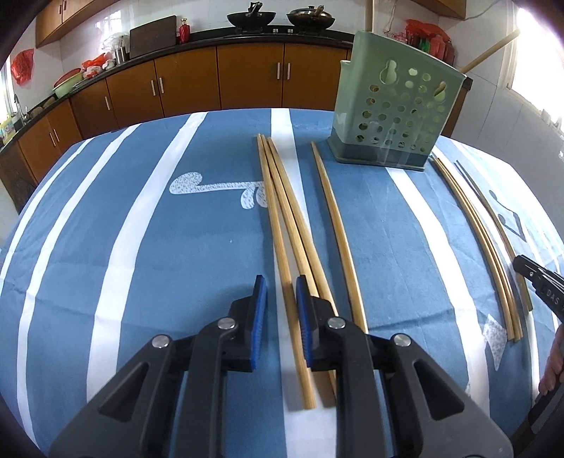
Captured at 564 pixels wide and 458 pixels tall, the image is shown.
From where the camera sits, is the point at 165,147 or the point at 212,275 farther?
the point at 165,147

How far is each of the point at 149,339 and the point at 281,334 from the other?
0.08 metres

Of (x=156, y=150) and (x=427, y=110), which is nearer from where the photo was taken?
(x=427, y=110)

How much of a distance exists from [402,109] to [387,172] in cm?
7.6

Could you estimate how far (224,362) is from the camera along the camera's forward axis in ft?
0.20

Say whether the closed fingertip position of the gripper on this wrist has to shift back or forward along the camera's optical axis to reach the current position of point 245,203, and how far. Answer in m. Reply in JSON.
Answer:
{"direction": "forward", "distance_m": 0.046}

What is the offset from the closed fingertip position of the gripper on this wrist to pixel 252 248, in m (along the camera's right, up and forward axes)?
(-0.020, 0.022, 0.019)

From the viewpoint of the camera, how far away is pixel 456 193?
204mm

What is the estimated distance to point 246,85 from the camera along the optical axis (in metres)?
1.06

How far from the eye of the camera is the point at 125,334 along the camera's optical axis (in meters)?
0.10

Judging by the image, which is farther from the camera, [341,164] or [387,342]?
[341,164]

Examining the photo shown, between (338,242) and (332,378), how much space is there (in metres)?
0.09

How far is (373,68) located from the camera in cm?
13.7

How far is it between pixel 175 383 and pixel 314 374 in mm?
75

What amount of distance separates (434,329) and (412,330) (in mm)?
20

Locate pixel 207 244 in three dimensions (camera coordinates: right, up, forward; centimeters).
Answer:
(-5.3, -1.0, 14.9)

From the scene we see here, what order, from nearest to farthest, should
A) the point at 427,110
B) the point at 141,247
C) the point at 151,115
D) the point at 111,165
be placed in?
the point at 141,247, the point at 427,110, the point at 111,165, the point at 151,115

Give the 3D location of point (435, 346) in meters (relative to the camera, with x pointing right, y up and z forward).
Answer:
(0.104, -0.079, 0.103)

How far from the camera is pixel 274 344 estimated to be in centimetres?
10.9

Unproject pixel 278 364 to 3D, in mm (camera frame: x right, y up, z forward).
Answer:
(-2, -73, 102)

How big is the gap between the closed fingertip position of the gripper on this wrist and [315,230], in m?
0.05

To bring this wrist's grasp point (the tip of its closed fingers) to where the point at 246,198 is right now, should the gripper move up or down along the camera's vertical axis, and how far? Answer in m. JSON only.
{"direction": "up", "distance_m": 0.061}

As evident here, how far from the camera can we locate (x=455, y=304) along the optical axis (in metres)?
0.12

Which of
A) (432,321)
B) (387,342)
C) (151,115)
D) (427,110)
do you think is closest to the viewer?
(387,342)

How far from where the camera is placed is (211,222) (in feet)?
0.53

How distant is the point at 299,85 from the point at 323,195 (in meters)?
1.25

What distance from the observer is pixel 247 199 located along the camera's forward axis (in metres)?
0.18
